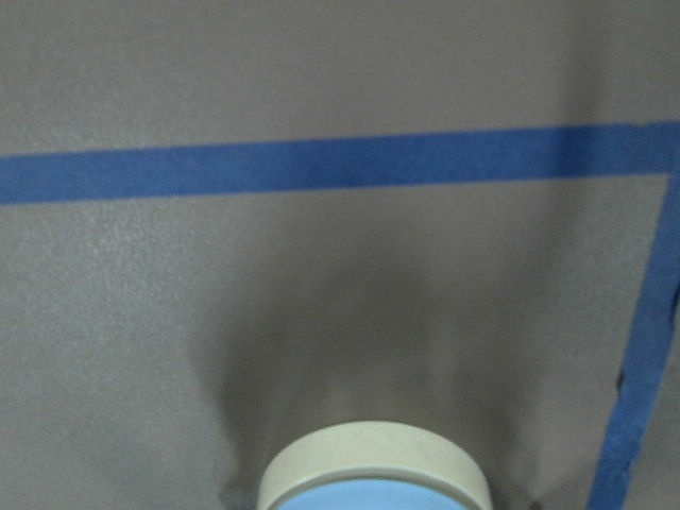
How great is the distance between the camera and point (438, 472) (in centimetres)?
11.6

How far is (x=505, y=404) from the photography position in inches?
5.18

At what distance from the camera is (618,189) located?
10.4 centimetres

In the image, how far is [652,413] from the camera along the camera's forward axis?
132mm

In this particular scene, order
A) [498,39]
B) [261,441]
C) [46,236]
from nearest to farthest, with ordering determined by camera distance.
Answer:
[498,39], [46,236], [261,441]

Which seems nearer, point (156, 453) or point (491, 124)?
point (491, 124)

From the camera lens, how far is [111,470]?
147 millimetres

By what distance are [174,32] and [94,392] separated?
0.314ft

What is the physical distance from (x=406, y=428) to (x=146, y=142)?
92 millimetres

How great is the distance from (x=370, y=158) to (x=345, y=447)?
70 millimetres

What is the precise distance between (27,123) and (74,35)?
0.022 meters

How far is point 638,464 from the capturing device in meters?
0.141

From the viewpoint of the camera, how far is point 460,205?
0.106 m

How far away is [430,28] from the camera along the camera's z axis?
0.297 ft

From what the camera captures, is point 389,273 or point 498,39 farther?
point 389,273

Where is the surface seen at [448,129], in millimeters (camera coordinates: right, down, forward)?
(22, -26, 99)

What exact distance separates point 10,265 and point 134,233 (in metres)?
0.033

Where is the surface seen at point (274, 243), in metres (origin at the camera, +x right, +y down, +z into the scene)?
(-0.015, -0.003, 0.112)

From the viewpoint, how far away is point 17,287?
0.389ft

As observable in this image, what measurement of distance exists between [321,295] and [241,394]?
0.126 feet

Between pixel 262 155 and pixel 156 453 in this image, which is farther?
pixel 156 453

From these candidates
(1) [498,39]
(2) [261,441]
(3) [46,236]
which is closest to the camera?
(1) [498,39]

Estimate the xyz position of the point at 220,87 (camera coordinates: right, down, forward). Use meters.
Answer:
(-0.023, -0.033, 0.097)
